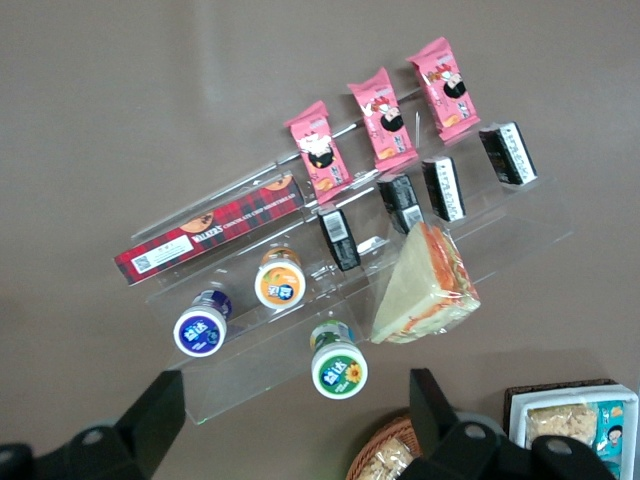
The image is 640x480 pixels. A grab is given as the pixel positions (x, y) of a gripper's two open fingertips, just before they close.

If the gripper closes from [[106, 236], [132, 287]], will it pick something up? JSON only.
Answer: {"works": false, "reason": "off_balance"}

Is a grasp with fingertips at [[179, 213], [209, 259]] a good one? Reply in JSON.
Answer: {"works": true}

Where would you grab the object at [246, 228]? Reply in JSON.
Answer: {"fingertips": [[202, 204], [225, 249]]}

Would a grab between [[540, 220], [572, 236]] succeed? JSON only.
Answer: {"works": true}

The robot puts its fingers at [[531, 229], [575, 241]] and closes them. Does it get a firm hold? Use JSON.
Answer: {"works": true}

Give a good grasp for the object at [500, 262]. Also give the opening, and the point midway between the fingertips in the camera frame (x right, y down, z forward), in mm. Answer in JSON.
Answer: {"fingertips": [[542, 214], [552, 259]], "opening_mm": 62, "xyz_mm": [287, -5, 492]}

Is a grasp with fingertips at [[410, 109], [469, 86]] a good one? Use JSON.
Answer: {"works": true}

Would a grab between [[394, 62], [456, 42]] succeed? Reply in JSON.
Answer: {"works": false, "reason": "off_balance"}

